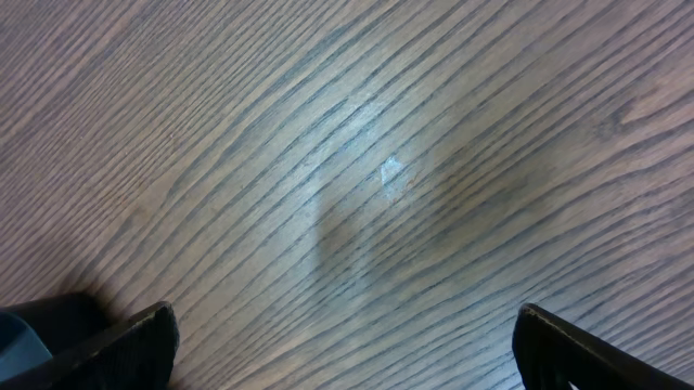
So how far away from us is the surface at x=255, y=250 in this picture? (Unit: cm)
20.2
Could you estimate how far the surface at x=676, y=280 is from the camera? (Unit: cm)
16.5
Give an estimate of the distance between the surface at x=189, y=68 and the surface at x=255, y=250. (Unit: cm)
11.0
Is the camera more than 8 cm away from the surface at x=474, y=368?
Yes
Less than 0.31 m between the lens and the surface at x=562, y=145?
Yes
